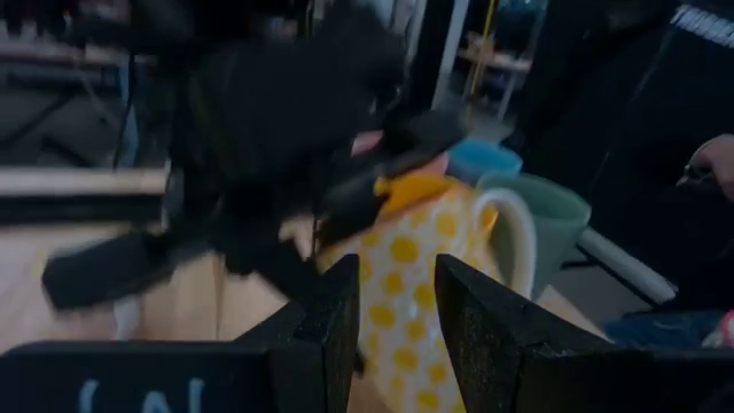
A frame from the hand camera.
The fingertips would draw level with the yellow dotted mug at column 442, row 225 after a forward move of 4.8 centimetres.
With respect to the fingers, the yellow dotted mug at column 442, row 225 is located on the right.
